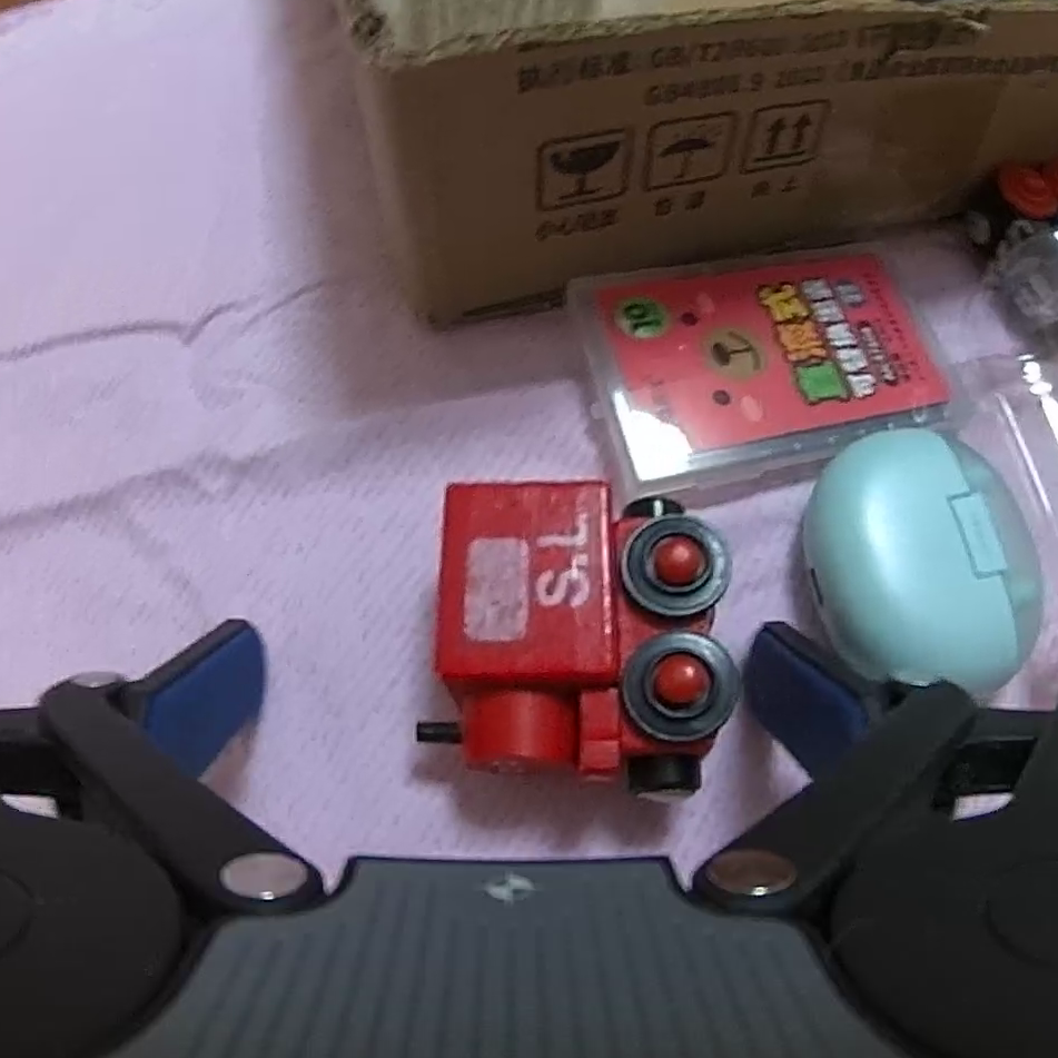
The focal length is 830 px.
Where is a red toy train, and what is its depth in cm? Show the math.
Location: (575, 649)
Opposite edges: (437, 617), (725, 651)
Apparent span = sqrt((725 - 437)^2 + (651 - 617)^2) = 290 px
Real span ≈ 4.7 cm
Depth = focal length * real span / apparent span = 830 * 4.7 / 290 = 13.5 cm
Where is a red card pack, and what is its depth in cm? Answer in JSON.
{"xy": [749, 367], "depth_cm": 17.7}
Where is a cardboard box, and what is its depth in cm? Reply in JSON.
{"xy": [798, 106], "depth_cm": 16.2}
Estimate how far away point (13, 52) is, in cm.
28.1
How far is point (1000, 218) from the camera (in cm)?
19.3
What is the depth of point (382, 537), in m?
0.168
